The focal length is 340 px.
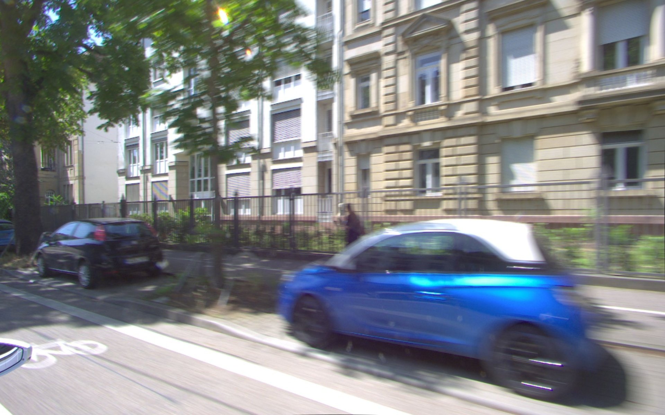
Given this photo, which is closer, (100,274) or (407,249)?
(407,249)

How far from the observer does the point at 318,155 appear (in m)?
17.2

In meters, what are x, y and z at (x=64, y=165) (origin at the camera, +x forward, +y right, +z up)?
(34.09, -26.90, 4.65)

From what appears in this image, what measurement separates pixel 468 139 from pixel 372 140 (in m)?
4.25

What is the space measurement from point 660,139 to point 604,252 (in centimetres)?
685

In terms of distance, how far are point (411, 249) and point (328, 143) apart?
13893mm

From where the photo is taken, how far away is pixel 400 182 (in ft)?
48.0

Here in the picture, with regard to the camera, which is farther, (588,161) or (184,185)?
(184,185)

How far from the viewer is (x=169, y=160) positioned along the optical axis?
24.1 m

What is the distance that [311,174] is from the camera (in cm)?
1742

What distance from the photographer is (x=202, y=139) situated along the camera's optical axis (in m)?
6.05

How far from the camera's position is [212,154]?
20.3 ft

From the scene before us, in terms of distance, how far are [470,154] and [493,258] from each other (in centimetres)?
1091

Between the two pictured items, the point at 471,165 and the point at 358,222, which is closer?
the point at 358,222

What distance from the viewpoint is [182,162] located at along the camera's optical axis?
2356cm

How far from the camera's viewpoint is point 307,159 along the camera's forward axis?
17.6m

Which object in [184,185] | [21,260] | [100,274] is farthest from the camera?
[184,185]

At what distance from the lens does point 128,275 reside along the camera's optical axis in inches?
342

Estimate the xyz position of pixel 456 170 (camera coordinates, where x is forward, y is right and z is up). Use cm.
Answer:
(1340, 488, 165)

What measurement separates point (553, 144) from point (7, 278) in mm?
16694

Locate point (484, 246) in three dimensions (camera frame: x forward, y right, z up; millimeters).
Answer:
(3453, 1536, -314)

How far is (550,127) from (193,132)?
11.7m

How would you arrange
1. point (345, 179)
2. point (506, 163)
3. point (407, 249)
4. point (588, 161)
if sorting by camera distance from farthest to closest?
point (345, 179), point (506, 163), point (588, 161), point (407, 249)
